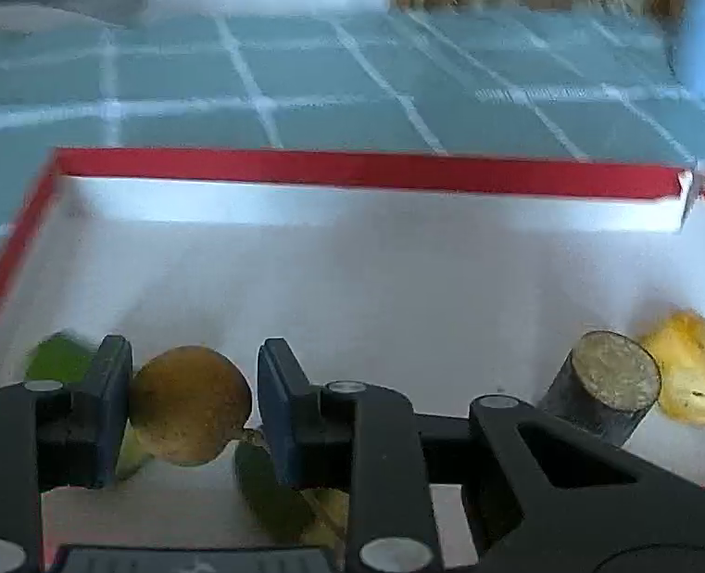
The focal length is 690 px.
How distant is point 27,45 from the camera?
0.447 metres

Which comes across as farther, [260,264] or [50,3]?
[50,3]

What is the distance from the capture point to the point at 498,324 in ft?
0.908

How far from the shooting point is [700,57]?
0.516 m

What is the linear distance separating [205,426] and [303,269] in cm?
15.8

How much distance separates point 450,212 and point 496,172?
28 millimetres

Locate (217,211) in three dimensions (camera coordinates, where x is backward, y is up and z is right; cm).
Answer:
(-30.3, 3.3, -6.0)

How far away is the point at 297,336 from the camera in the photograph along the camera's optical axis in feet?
0.846

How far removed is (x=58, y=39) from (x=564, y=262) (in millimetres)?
389

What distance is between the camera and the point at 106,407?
0.105 meters

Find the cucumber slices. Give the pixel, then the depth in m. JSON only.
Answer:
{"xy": [57, 359], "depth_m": 0.222}

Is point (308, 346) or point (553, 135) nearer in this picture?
point (308, 346)

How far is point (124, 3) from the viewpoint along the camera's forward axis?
0.490 meters

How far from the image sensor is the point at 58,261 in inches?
10.56

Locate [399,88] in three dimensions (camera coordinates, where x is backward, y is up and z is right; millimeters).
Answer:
(-450, 130, 34)

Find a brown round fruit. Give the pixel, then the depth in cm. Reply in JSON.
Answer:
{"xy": [188, 404], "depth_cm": 13.3}

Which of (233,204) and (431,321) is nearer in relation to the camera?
(431,321)

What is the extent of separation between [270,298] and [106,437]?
171 millimetres

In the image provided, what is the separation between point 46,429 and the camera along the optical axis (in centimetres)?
9.6
